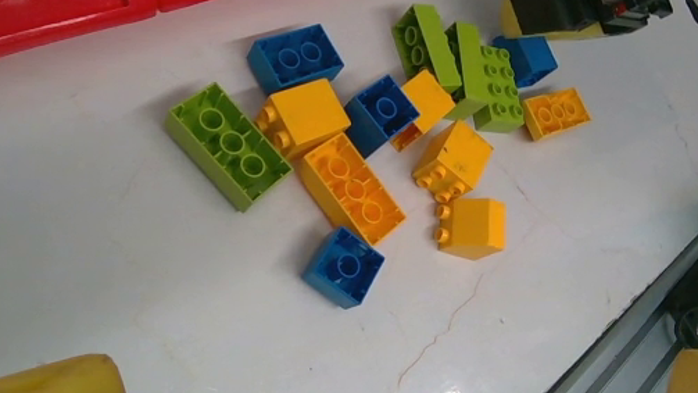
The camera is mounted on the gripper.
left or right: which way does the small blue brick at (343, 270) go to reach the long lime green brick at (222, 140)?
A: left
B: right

A

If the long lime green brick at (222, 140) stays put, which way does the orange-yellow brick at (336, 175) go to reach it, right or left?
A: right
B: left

B

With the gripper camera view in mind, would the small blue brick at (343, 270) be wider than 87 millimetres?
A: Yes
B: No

B

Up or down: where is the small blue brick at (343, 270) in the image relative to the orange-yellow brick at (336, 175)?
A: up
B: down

B

